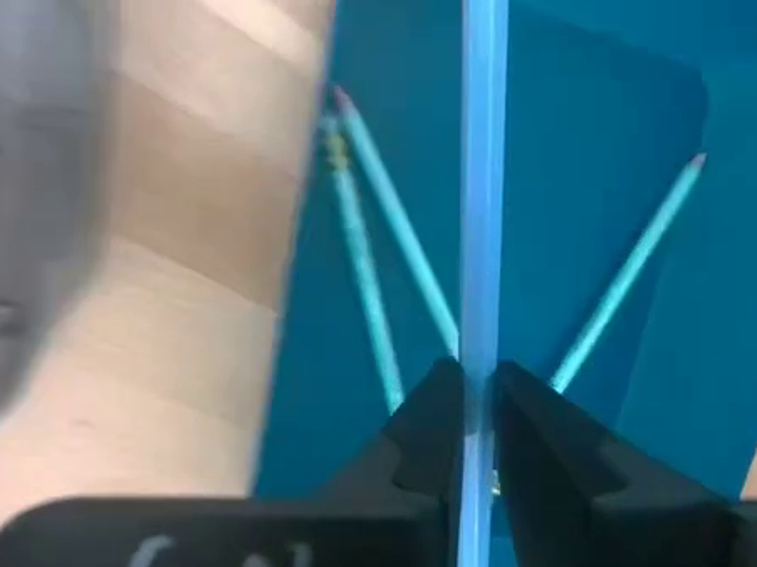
1. After swapping the light blue pencil at (677, 195) with the light-blue pencil at (356, 237), is the light blue pencil at (677, 195) on the left or right side of the light-blue pencil at (356, 237), as seen by the camera?
left
2. Suppose a pointer is wrongly resting on the light blue pencil at (677, 195) instead of the light-blue pencil at (356, 237). To fix it, should it slide left or right in the picture?
left
